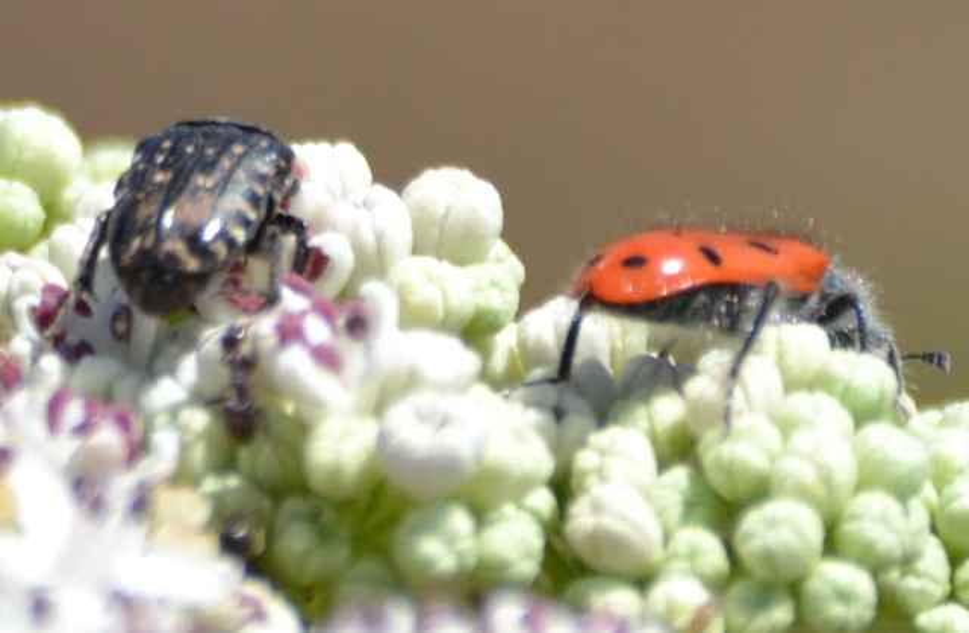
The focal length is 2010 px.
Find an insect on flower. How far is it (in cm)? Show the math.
Location: (732, 293)
Endpoints: (580, 274), (947, 353)
Apparent size = √((947 - 580)² + (353 - 274)²) = 375 px
Physical size ≈ 1.4 cm
Distance = focal length · physical size / apparent size = 2010 · 1.4 / 375 = 7.5 cm
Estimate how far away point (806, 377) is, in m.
0.067
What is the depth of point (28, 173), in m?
0.078
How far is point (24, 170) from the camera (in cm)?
7.8
